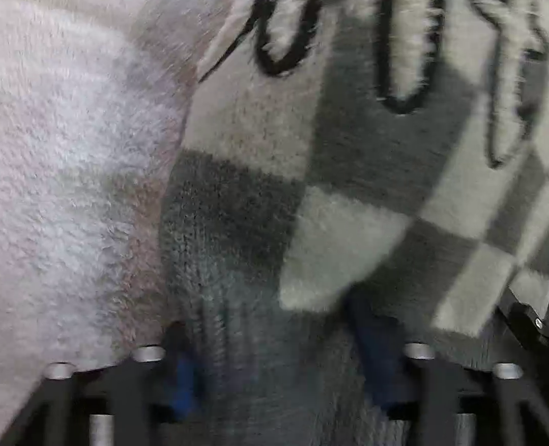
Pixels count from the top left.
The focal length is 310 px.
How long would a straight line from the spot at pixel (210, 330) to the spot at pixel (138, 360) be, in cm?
2.1 centimeters
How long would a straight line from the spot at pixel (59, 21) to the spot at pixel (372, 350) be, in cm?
14.6 centimeters
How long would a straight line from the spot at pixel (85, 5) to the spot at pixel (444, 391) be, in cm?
15.9 centimeters
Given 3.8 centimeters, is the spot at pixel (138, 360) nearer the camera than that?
no
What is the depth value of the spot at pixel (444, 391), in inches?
2.1 inches
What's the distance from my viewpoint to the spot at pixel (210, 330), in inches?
3.1 inches
